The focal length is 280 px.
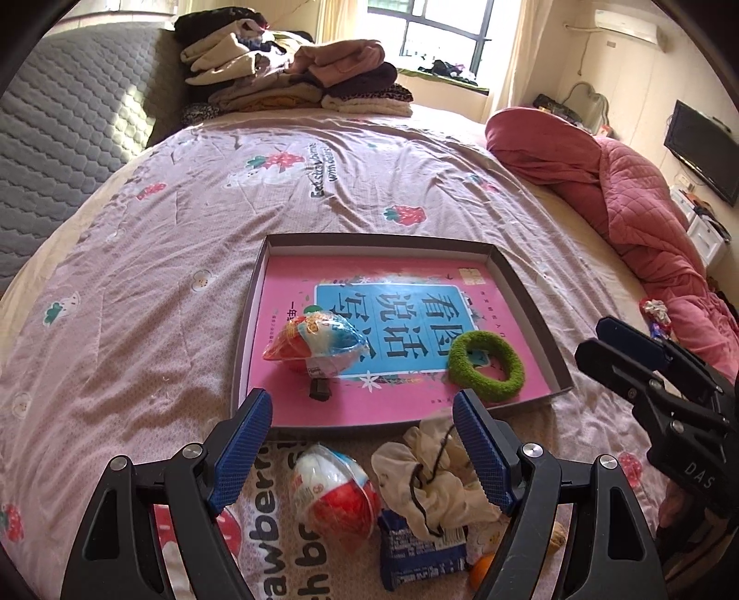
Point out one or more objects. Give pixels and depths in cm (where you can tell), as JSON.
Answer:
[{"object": "pink strawberry-print bedspread", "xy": [185, 259], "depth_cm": 30.5}, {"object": "red quilt", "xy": [624, 194]}, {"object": "cream drawstring pouch", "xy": [432, 476], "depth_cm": 14.6}, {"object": "wrapped toy egg", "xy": [317, 340], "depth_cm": 20.2}, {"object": "green hair ring", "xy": [487, 359]}, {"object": "blue packet", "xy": [418, 552], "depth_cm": 13.7}]

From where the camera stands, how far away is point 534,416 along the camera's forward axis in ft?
0.768

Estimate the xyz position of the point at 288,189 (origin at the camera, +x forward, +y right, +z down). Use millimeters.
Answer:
(433, -128, -213)

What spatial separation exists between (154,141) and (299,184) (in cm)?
79.3

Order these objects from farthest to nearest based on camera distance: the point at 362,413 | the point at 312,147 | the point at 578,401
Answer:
the point at 312,147, the point at 578,401, the point at 362,413

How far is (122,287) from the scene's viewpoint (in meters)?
0.260

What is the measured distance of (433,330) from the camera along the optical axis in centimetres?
28.5

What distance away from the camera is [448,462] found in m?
0.155

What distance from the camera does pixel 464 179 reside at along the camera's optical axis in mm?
552

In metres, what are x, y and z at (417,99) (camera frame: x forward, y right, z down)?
(2.120, 0.502, -2.085)

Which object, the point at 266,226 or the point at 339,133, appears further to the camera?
the point at 339,133

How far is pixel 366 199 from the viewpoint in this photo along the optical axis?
0.440 m

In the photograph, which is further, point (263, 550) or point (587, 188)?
point (587, 188)

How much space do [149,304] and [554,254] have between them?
0.628 meters

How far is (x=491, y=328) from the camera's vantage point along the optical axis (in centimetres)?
29.6

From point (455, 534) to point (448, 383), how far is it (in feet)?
0.442

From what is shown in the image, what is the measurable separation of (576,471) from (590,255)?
2.089 ft

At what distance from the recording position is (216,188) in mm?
415
